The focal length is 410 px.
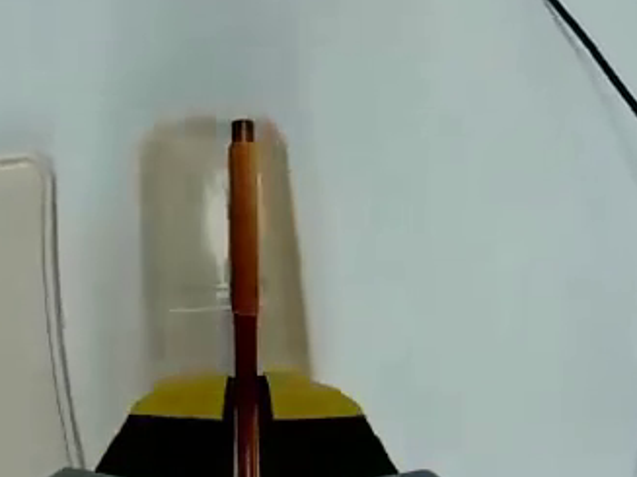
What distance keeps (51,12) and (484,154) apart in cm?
23.3

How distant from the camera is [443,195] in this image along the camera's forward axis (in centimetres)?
18.1

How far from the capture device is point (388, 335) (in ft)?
0.535

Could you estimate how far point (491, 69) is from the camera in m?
0.207

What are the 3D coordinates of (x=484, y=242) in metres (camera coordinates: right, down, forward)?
(0.078, 0.003, 0.182)

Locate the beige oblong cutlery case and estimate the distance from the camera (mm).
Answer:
(201, 248), 149 mm

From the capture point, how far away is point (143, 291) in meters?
0.143

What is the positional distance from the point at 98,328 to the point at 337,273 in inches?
3.74

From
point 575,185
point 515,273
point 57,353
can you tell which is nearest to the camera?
point 57,353

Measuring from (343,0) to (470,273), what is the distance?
0.150 metres

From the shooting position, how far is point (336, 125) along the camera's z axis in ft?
0.575

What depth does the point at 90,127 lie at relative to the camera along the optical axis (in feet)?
0.490

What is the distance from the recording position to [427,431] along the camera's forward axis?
6.29 inches

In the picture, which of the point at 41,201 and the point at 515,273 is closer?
the point at 41,201

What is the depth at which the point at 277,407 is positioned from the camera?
0.095 metres

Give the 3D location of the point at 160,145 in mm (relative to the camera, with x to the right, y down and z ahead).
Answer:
(-64, -38, 155)

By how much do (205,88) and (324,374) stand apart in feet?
0.423
